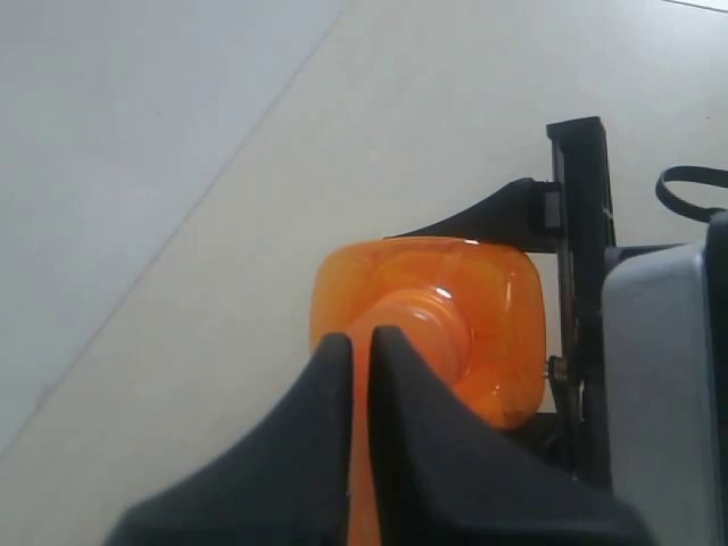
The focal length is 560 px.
**What's the depth of the surface at [555, 247] in this frame?
[A] 17 inches
[B] 9 inches
[C] 66 inches
[D] 33 inches**
B

**Can you tell me which is farther away, the surface at [92, 65] or the surface at [436, 48]?
[A] the surface at [92, 65]
[B] the surface at [436, 48]**
B

**From the camera, how far is the surface at [266, 267]?
[A] 30 inches
[B] 6 inches
[C] 11 inches
[D] 18 inches**
D

